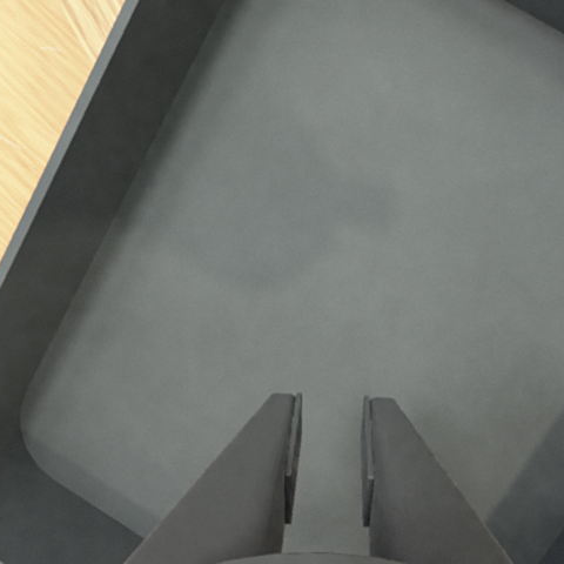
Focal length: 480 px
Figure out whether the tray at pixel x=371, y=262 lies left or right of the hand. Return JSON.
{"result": "right"}
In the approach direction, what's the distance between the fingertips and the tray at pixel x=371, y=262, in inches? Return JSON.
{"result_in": 2.9}
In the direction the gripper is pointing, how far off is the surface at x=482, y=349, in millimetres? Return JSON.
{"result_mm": 57}
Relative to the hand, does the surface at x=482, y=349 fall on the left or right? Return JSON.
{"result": "right"}
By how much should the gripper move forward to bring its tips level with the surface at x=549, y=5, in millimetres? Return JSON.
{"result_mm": 87}
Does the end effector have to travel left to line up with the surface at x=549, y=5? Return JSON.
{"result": false}
